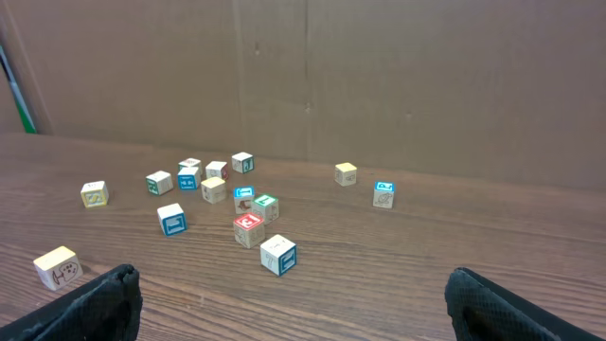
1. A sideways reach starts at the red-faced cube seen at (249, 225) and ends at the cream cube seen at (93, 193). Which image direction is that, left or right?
left
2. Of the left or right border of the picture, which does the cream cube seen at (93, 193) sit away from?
right
